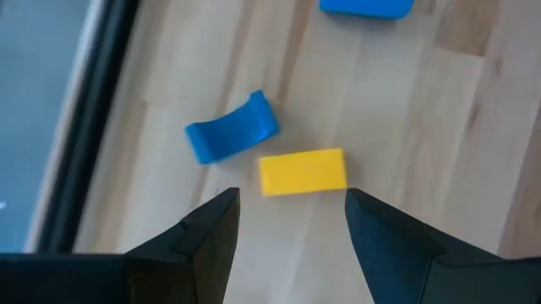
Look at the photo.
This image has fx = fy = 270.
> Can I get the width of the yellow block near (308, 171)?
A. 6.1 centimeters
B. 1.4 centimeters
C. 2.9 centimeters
C
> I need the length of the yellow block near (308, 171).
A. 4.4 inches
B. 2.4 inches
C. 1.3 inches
B
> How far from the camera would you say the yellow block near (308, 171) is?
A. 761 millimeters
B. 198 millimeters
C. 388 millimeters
B
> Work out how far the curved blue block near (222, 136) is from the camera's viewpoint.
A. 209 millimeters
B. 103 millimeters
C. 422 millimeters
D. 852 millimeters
A
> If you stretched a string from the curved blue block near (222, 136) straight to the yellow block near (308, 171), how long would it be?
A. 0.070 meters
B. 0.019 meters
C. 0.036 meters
A
